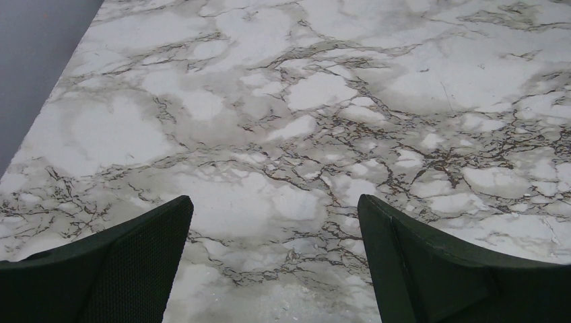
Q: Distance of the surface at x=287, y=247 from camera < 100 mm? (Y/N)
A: N.
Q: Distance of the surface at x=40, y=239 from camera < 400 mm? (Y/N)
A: Y.
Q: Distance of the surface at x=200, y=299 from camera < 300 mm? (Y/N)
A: Y.
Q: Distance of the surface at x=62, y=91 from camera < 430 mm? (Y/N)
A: Y.
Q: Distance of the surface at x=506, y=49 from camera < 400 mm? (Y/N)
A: Y.
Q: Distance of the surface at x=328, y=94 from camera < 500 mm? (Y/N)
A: Y.
